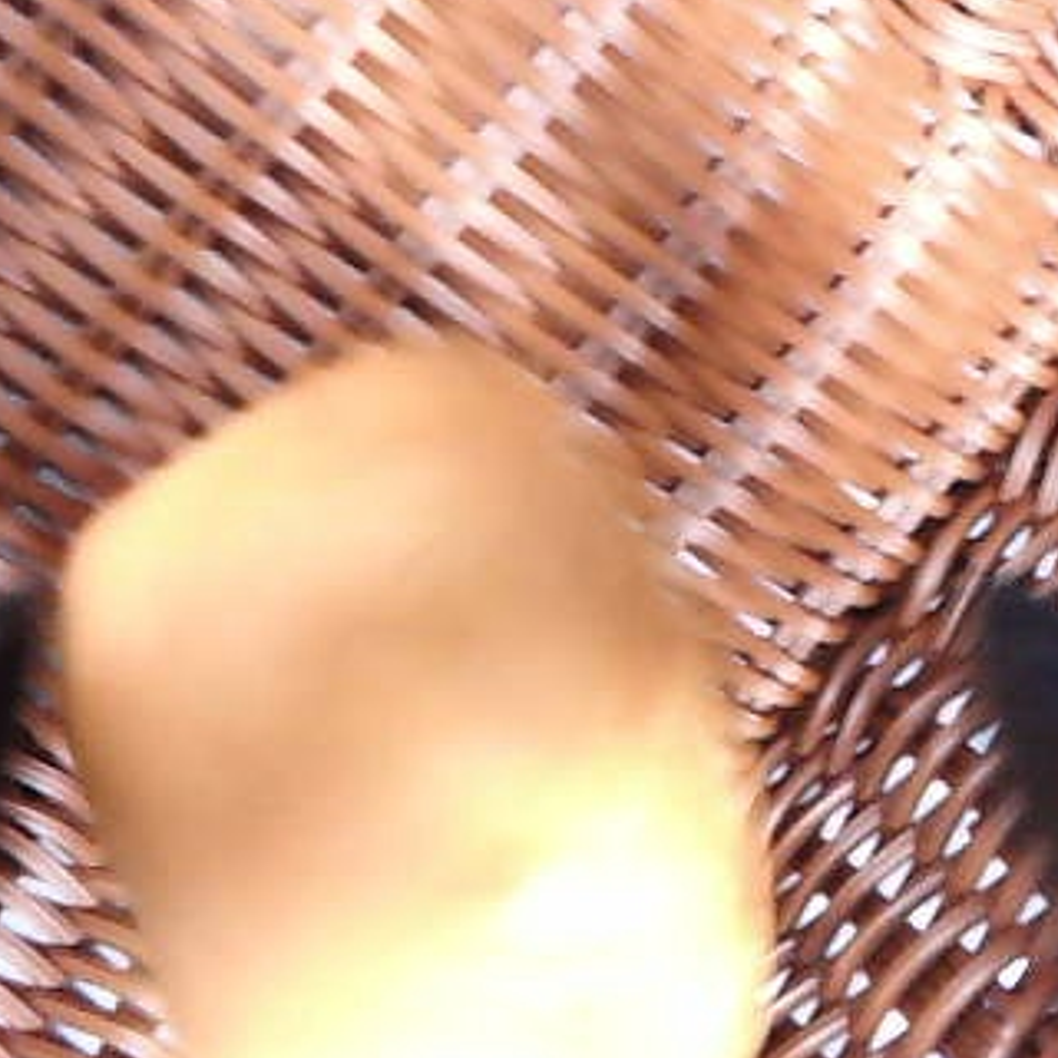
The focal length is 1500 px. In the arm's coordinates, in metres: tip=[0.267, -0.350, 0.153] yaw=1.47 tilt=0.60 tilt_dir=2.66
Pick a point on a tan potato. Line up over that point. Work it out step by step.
Tan potato: at (424, 755)
Where the gripper would land: (509, 626)
Error right in the picture ≈ -0.013 m
Error up in the picture ≈ -0.008 m
Picture right, in the arm's axes = (cos(yaw), sin(yaw)) = (cos(1.47), sin(1.47)) = (0.101, 0.995)
Picture up, in the arm's axes = (-sin(yaw), cos(yaw)) = (-0.995, 0.101)
Move = error right × picture right + error up × picture up = -0.013 × (0.101, 0.995) + (-0.008) × (-0.995, 0.101) = (0.007, -0.014) m
New position = tip + move = (0.267, -0.350) + (0.007, -0.014) = (0.274, -0.364) m
Distance to move = √(0.007² + (-0.014)²) = 0.016 m
Lined up before moving (within 0.02 m)? 0.016 < 0.02, so yes
